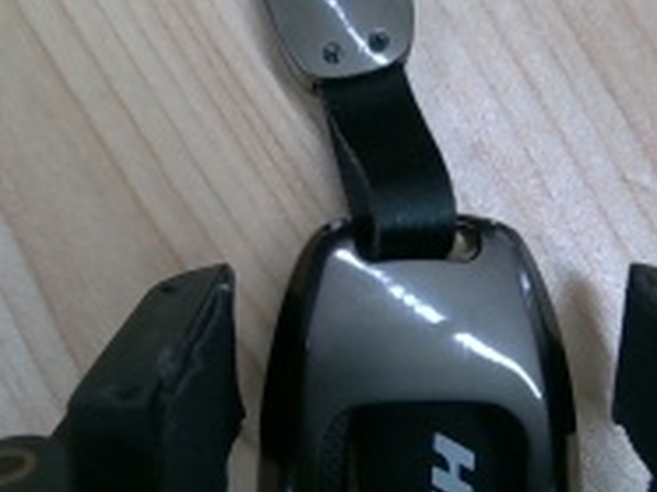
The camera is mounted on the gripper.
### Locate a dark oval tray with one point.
not in view

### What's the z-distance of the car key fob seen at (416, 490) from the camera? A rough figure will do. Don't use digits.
ten centimetres

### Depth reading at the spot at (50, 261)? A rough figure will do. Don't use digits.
eleven centimetres

